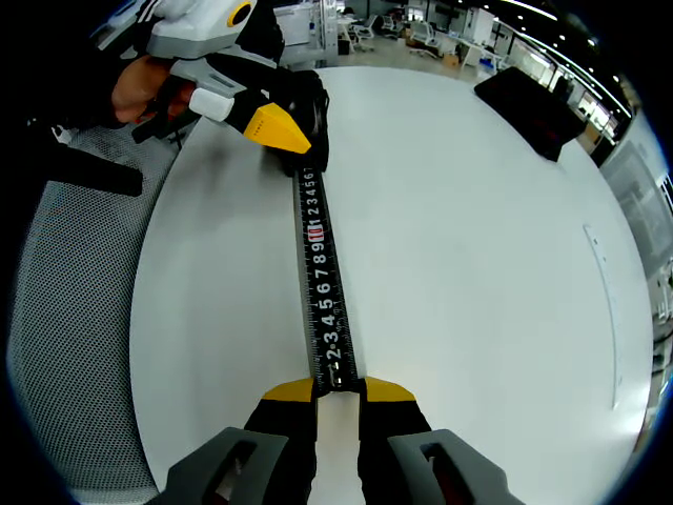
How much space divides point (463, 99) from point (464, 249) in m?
0.33

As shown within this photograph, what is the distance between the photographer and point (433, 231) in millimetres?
165

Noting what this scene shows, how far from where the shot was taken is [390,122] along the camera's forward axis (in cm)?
22.1

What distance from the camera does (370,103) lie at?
0.791ft

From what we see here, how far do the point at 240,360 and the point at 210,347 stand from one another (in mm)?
26

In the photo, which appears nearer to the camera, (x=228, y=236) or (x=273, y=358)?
(x=273, y=358)

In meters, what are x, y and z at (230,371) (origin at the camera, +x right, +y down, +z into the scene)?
(-0.074, 0.072, 0.129)

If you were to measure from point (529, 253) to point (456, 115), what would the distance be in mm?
225

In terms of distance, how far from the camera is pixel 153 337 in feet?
0.45

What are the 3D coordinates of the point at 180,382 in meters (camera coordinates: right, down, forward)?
(-0.122, 0.089, 0.124)

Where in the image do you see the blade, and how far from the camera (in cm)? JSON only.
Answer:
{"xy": [322, 263], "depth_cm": 13.5}

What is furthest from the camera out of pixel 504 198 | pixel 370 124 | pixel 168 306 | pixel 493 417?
pixel 370 124

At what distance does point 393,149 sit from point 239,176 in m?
0.16

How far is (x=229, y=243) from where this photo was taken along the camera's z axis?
167mm

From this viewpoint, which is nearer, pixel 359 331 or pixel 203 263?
pixel 359 331

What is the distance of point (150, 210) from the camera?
20.4 cm

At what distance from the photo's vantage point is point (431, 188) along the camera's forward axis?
0.18 metres

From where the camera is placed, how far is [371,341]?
0.447 ft
